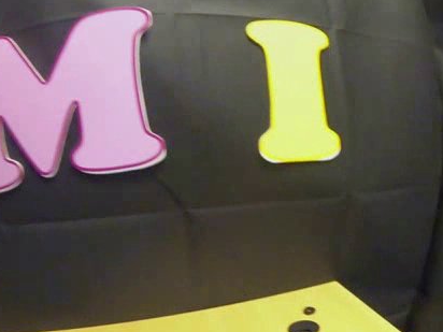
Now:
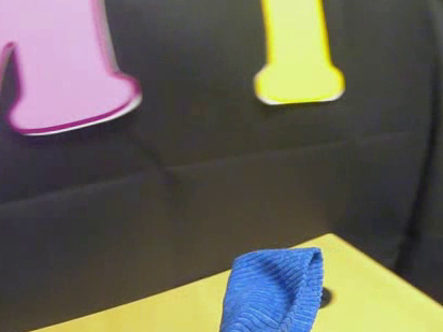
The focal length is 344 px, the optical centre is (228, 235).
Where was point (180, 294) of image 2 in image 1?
[192, 317]
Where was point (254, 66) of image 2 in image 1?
[259, 129]
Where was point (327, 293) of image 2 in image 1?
[313, 326]
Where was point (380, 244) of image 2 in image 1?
[389, 296]
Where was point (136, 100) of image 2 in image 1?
[163, 154]
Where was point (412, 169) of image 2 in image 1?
[422, 223]
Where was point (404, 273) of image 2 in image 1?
[411, 324]
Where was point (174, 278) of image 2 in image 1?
[189, 302]
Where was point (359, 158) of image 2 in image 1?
[363, 211]
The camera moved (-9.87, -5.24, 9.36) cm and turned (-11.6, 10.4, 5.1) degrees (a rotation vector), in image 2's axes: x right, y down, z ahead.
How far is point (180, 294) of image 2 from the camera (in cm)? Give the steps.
Match in image 1: (192, 317)
Lens distortion: too large to triangulate
Estimated depth ≈ 53.7 cm
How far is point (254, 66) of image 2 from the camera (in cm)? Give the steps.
Match in image 1: (259, 129)
Lens distortion: too large to triangulate
Estimated depth ≈ 40.5 cm
